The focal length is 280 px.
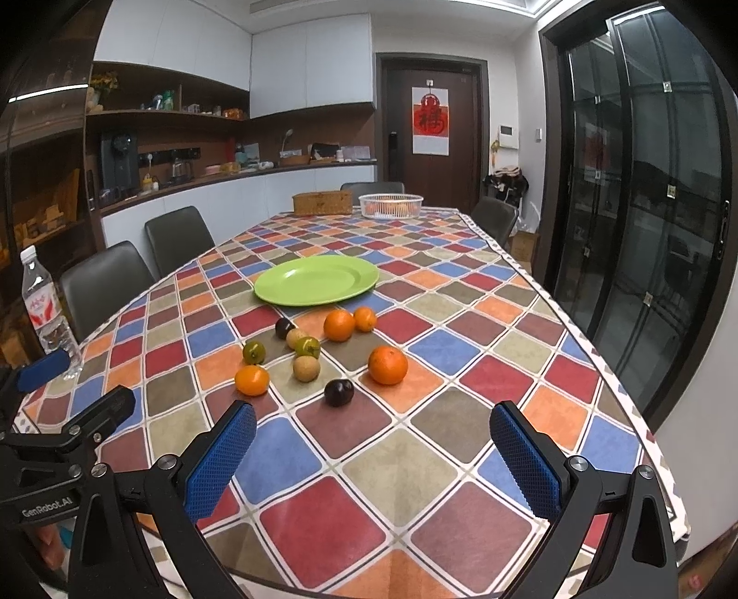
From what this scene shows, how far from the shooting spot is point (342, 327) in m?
0.329

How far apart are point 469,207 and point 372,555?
107.97 inches

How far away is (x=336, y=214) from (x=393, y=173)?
1.537 meters

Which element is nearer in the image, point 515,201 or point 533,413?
point 533,413

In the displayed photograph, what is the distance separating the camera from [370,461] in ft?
0.670

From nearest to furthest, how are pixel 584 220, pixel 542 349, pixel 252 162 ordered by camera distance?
pixel 542 349
pixel 584 220
pixel 252 162

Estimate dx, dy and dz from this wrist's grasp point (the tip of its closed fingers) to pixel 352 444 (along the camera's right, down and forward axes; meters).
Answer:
(-0.018, 0.069, 0.089)

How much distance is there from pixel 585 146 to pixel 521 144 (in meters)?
0.797

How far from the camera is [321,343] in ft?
1.122

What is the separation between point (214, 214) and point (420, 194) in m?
1.798

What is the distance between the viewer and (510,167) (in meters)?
1.932

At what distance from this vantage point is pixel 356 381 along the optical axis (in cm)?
28.7

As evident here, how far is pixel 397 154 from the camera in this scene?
2.260 m

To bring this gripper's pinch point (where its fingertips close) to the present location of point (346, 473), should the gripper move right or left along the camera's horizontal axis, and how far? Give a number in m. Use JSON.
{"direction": "left", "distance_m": 0.022}

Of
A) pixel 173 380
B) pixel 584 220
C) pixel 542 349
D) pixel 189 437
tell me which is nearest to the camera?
pixel 189 437

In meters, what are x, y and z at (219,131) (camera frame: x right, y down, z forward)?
(-1.316, -1.590, 1.777)

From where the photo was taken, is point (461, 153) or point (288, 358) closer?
point (288, 358)

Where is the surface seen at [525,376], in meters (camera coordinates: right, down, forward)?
(0.170, 0.066, 0.281)

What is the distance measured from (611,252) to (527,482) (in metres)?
1.580

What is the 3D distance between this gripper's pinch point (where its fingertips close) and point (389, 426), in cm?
12.2

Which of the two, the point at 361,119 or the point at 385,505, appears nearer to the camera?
the point at 385,505

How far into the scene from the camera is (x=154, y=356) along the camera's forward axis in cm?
31.4

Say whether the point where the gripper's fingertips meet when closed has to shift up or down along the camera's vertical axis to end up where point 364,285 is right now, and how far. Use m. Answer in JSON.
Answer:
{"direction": "up", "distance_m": 0.087}

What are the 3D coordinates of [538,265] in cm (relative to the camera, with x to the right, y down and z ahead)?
(125.9, -40.1, 188.8)

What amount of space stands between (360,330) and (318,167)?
2031mm

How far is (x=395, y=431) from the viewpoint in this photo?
0.231m

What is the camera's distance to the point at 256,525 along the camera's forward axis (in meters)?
0.149
